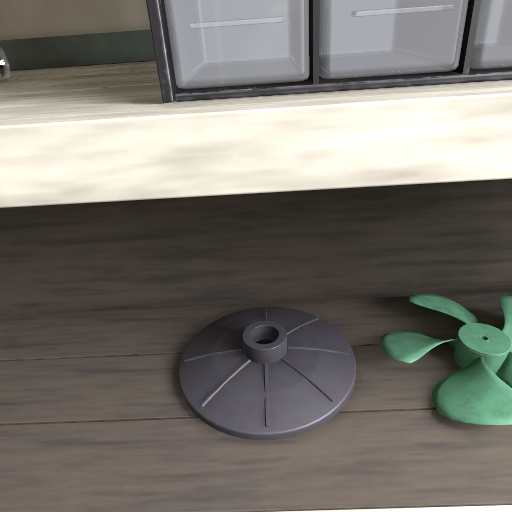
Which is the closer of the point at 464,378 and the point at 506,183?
the point at 464,378

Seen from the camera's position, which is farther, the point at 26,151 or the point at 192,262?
the point at 192,262

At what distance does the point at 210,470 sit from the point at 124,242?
0.42m

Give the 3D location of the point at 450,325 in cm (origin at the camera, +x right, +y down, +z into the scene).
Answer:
(33.7, 12.0, 73.5)

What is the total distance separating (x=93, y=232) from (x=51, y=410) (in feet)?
0.99

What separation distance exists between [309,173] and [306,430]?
1.361 feet

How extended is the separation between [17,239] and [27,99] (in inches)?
19.53

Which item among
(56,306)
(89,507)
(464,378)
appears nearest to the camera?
(89,507)

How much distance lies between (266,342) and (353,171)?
45.9 cm

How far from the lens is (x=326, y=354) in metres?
0.66

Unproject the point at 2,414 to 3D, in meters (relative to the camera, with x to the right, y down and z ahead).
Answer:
(-0.375, 0.234, 0.627)

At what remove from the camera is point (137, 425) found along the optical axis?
1.949ft

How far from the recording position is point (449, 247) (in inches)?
30.26

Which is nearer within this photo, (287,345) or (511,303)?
(287,345)

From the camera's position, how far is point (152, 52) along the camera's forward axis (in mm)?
628

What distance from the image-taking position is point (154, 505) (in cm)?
49.4

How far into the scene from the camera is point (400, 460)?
0.52m

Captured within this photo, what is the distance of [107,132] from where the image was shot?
253 millimetres

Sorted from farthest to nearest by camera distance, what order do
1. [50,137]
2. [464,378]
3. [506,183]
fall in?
[506,183] → [464,378] → [50,137]

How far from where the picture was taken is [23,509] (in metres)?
0.50

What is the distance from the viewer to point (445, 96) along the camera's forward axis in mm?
243

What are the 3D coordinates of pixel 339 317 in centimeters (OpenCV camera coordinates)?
(15.2, 11.2, 77.4)

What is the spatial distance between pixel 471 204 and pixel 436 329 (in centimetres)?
22.3
